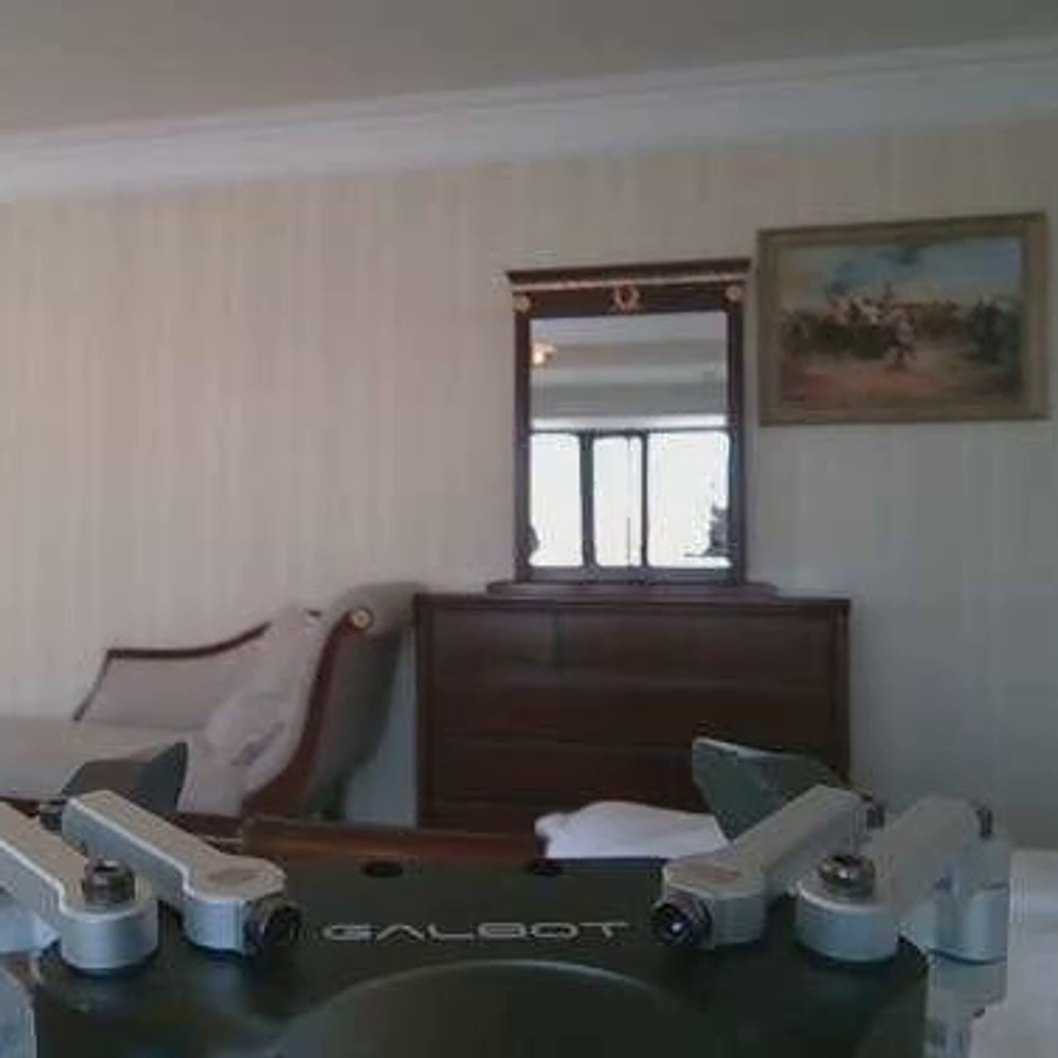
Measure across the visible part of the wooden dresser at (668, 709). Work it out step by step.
Actual span ≈ 115.1 cm
Edge pixels: (417, 709), (845, 709)
Span in the image = 845 − 417 = 428 px
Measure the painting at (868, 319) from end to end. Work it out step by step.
Actual span ≈ 79.9 cm
Edge pixels: (761, 321), (1042, 316)
Span in the image = √((1042 − 761)² + (321 − 316)²) = 281 px
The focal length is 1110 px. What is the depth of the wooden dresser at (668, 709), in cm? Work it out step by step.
Distance from the camera = focal length × actual span ÷ span in the image = 1110 × 115.1 ÷ 428 = 298.5 cm
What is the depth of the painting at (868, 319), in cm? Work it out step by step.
Distance from the camera = focal length × actual span ÷ span in the image = 1110 × 79.9 ÷ 281 = 315.6 cm
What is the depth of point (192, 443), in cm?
389.2
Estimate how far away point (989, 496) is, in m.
3.282
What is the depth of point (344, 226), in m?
3.788
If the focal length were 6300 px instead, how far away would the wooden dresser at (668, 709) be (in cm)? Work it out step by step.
Distance from the camera = focal length × actual span ÷ span in the image = 6300 × 115.1 ÷ 428 = 1694.2 cm
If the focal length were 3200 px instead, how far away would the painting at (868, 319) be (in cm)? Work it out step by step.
Distance from the camera = focal length × actual span ÷ span in the image = 3200 × 79.9 ÷ 281 = 909.9 cm
